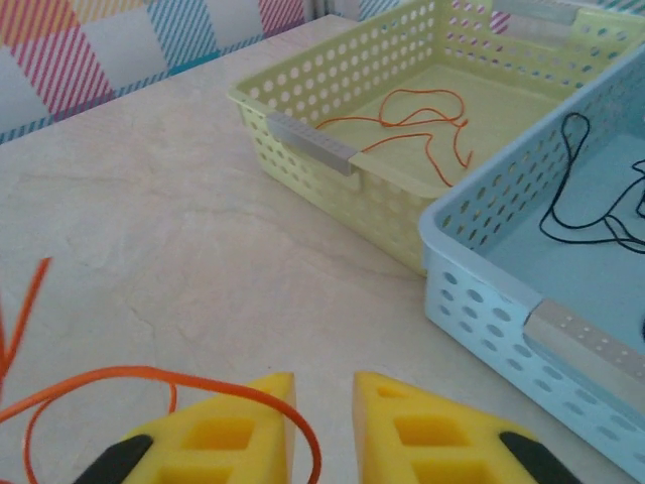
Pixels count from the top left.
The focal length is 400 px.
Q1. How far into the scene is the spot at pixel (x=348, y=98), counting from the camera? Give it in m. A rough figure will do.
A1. about 0.40 meters

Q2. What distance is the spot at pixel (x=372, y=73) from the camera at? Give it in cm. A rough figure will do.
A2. about 40 centimeters

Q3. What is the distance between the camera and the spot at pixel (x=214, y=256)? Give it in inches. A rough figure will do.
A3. about 12 inches

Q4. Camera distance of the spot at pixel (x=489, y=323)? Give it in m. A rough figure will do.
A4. about 0.19 meters

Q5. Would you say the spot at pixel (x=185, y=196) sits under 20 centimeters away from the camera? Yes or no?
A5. no

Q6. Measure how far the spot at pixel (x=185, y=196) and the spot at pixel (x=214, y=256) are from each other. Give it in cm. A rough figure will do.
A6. about 9 centimeters

